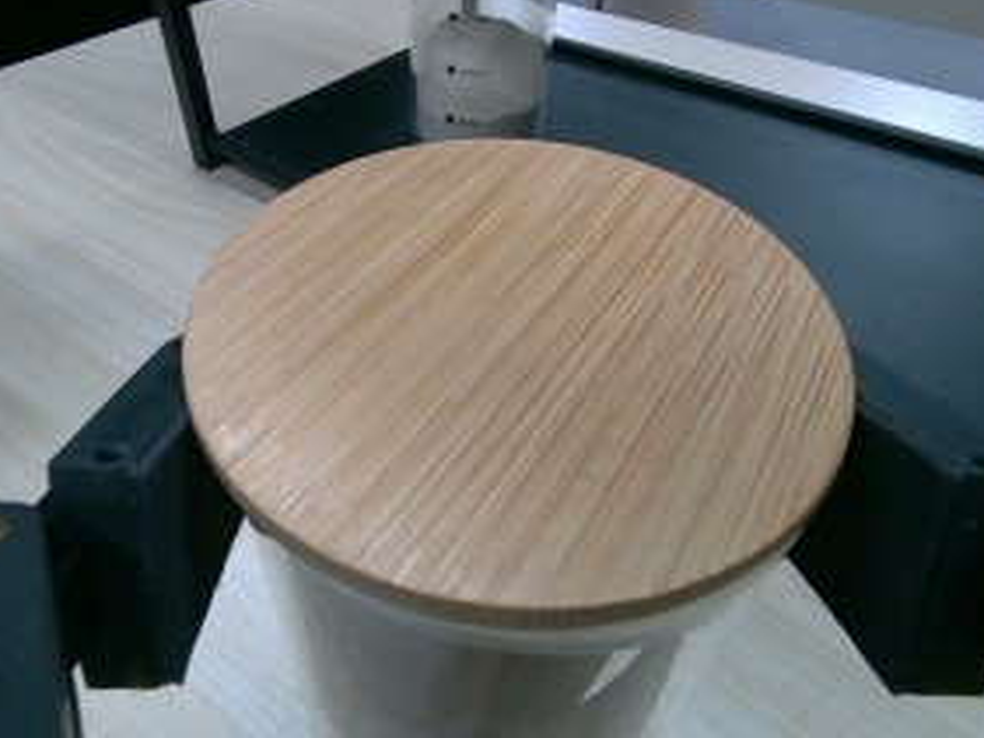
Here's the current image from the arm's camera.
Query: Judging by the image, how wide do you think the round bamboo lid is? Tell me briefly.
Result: Something like 5.8 cm.
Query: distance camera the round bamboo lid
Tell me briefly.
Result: Estimated at 6.8 cm.
